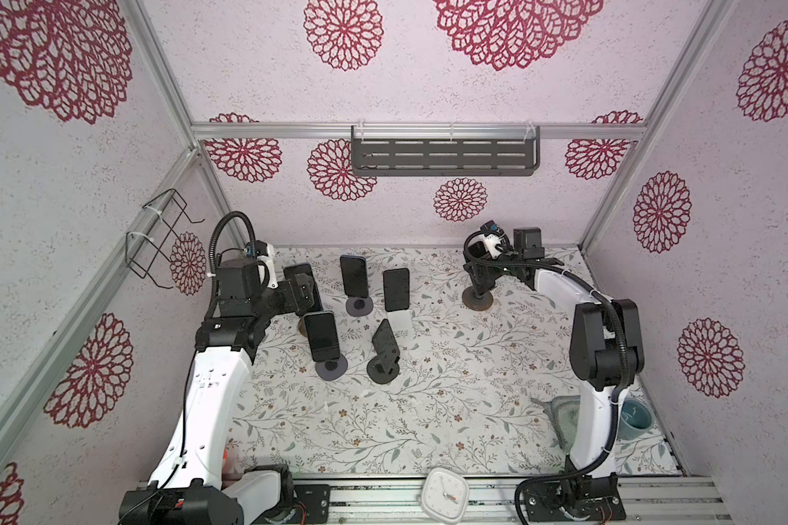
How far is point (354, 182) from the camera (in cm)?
109.2
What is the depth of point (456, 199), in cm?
115.1
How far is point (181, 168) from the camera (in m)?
0.90
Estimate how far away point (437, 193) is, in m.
1.14
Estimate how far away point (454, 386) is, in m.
0.93
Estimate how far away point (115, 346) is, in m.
0.72
